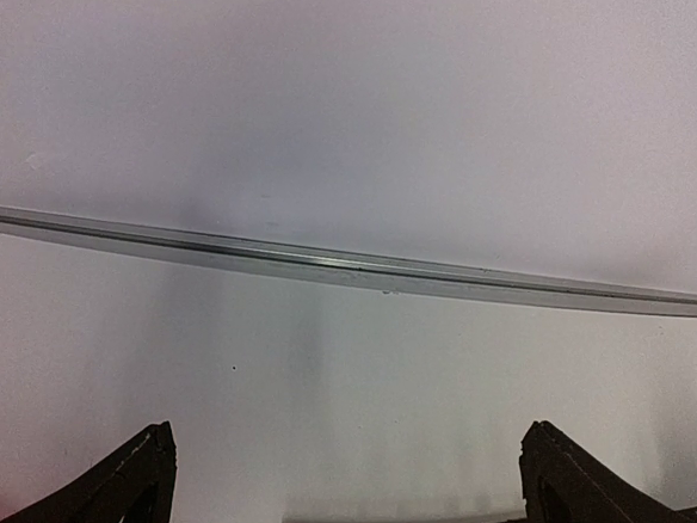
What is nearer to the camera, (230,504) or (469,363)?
(230,504)

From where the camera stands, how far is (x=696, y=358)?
393mm

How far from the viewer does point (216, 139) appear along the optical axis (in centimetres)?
27.6

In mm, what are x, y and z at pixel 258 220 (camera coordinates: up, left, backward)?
(36, 80, -352)

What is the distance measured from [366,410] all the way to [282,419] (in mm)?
64

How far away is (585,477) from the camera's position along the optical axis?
0.215 feet

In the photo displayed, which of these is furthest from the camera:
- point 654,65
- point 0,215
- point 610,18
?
point 0,215

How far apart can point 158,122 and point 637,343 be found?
53.1cm

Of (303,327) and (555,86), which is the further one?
(303,327)

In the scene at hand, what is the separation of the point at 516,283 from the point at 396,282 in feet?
0.47

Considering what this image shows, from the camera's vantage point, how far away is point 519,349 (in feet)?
1.15

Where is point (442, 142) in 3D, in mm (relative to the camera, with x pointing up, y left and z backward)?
(85, -68, -279)

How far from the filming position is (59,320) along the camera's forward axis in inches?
10.70

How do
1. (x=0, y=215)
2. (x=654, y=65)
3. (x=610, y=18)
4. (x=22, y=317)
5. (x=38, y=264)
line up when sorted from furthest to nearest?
(x=0, y=215), (x=38, y=264), (x=22, y=317), (x=654, y=65), (x=610, y=18)

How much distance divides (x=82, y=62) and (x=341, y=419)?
31.4 centimetres

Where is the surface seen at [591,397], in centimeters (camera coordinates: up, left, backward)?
(-13.5, -23.8, -33.6)

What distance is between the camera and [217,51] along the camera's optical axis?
0.714 feet

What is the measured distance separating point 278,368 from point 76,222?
0.802ft

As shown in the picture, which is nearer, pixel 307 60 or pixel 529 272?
pixel 307 60

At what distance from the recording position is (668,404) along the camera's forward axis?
347mm

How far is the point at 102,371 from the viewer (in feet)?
0.85

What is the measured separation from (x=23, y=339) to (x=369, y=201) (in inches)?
12.39

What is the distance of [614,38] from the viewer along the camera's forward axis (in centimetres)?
19.5
